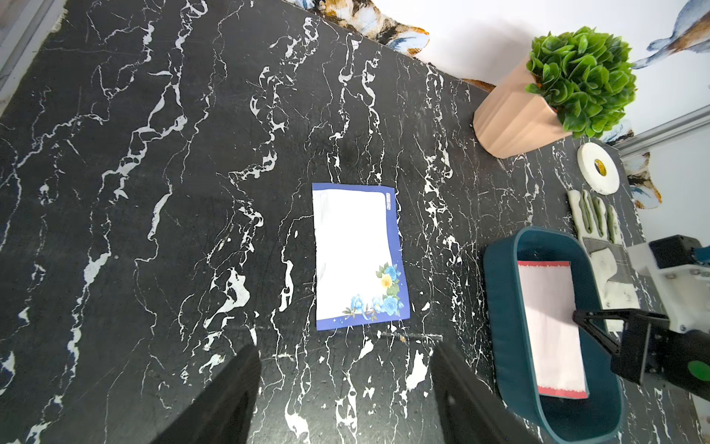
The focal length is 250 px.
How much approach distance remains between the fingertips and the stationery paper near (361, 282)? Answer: ~17.4 centimeters
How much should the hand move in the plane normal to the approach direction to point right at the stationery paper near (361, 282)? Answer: right by 1.7 centimeters, then down by 11.5 centimeters
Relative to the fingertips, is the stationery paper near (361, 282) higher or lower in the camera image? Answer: higher
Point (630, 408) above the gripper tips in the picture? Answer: no
